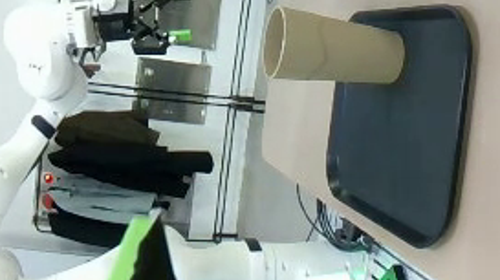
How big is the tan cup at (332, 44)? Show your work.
Actual size ≈ 17.0 cm
Edges: (264, 42), (403, 48)
Apparent size = √((403 − 264)² + (48 − 42)²) = 139 px
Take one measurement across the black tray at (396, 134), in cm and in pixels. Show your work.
Actual size ≈ 26.9 cm
Edges: (386, 230), (411, 8)
Apparent size = √((411 − 386)² + (230 − 8)²) = 223 px
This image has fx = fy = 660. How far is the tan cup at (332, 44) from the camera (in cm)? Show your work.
Distance = focal length × actual size ÷ apparent size = 660 × 17.0 ÷ 139 = 80.7 cm
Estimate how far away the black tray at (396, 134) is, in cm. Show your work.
Distance = focal length × actual size ÷ apparent size = 660 × 26.9 ÷ 223 = 79.6 cm
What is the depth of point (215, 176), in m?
4.673
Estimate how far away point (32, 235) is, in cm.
427.1
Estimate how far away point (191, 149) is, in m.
4.619
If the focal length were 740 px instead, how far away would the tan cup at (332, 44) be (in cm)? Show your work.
Distance = focal length × actual size ÷ apparent size = 740 × 17.0 ÷ 139 = 90.5 cm
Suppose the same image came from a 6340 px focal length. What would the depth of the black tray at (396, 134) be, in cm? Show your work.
Distance = focal length × actual size ÷ apparent size = 6340 × 26.9 ÷ 223 = 764.8 cm
